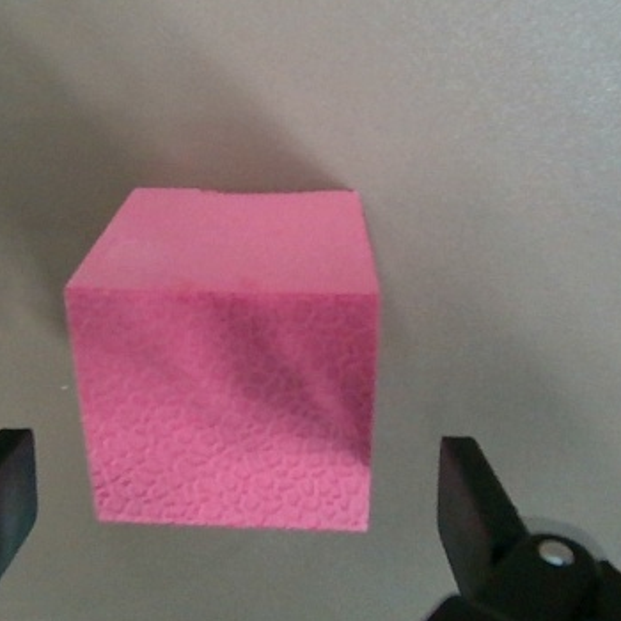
will need to grip the bright pink block, how wide is it
Report lengths in m. No need to be exact. Use a full sentence. In reality, the bright pink block is 0.06 m wide.
So how far away from us is the bright pink block in this picture in m? No need to be exact. Use a full sentence. Looking through the camera, the bright pink block is about 0.13 m away.
